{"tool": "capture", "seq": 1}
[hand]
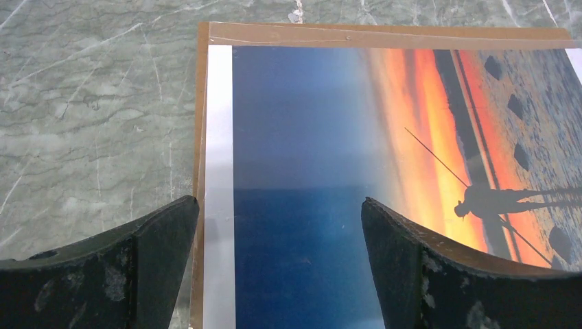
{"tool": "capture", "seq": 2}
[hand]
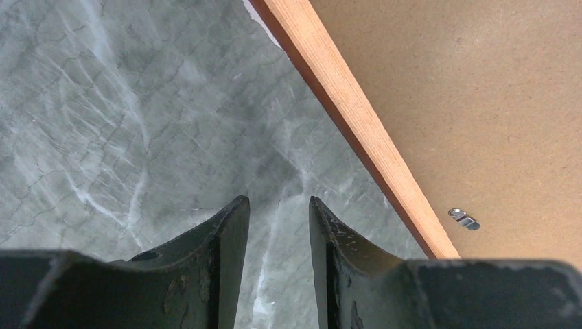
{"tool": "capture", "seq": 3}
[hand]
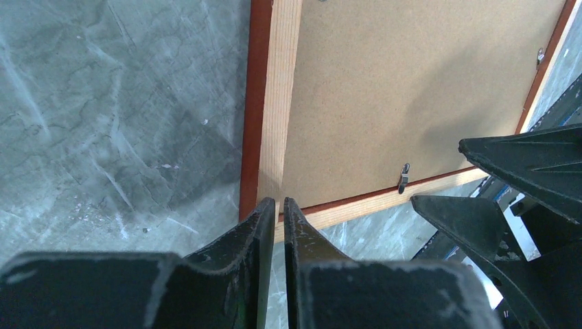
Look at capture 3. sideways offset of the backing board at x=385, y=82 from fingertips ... Right 6.2 centimeters.
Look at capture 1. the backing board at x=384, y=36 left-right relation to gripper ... Right.
